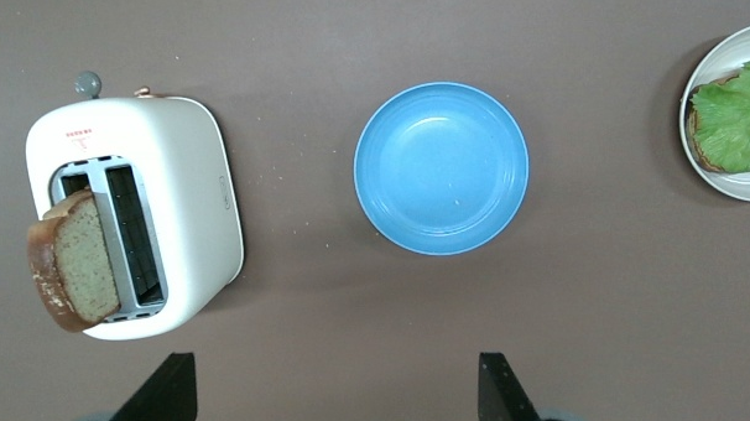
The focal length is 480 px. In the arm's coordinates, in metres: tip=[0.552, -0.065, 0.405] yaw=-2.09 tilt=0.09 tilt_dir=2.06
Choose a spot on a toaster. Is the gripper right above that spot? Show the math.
Toaster: pixel (149, 154)
Going straight down, the gripper lands at: (378, 176)
Offset right in the image ≈ -0.195 m
Offset up in the image ≈ 0.045 m
Image right, in the arm's axes = (cos(yaw), sin(yaw)) = (cos(-2.09), sin(-2.09)) = (-0.496, -0.868)
Image up, in the arm's axes = (-sin(yaw), cos(yaw)) = (0.868, -0.496)
Move = offset right * image right + offset up * image up = -0.195 * (-0.496, -0.868) + 0.045 * (0.868, -0.496) = (0.136, 0.147) m
Goal = tip + move = (0.552, -0.065) + (0.136, 0.147) = (0.688, 0.082) m
Distance to move = sqrt(0.136^2 + 0.147^2) = 0.200 m
Lined up (within 0.02 m)? 0.200 >= 0.02, so no
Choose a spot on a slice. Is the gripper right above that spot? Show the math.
Slice: pixel (66, 247)
Going straight down, the gripper lands at: (378, 176)
Offset right in the image ≈ -0.241 m
Offset up in the image ≈ -0.021 m
Image right, in the arm's axes = (cos(yaw), sin(yaw)) = (cos(-2.09), sin(-2.09)) = (-0.496, -0.868)
Image up, in the arm's axes = (-sin(yaw), cos(yaw)) = (0.868, -0.496)
Move = offset right * image right + offset up * image up = -0.241 * (-0.496, -0.868) + (-0.021) * (0.868, -0.496) = (0.101, 0.220) m
Goal = tip + move = (0.552, -0.065) + (0.101, 0.220) = (0.653, 0.155) m
Distance to move = sqrt(0.101^2 + 0.220^2) = 0.242 m
Lined up (within 0.02 m)? 0.242 >= 0.02, so no
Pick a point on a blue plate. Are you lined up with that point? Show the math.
Blue plate: pixel (441, 157)
Going straight down, the gripper lands at: (378, 176)
Offset right in the image ≈ 0.074 m
Offset up in the image ≈ 0.020 m
Image right, in the arm's axes = (cos(yaw), sin(yaw)) = (cos(-2.09), sin(-2.09)) = (-0.496, -0.868)
Image up, in the arm's axes = (-sin(yaw), cos(yaw)) = (0.868, -0.496)
Move = offset right * image right + offset up * image up = 0.074 * (-0.496, -0.868) + 0.020 * (0.868, -0.496) = (-0.019, -0.074) m
Goal = tip + move = (0.552, -0.065) + (-0.019, -0.074) = (0.533, -0.139) m
Distance to move = sqrt((-0.019)^2 + (-0.074)^2) = 0.076 m
Lined up (within 0.02 m)? 0.076 >= 0.02, so no
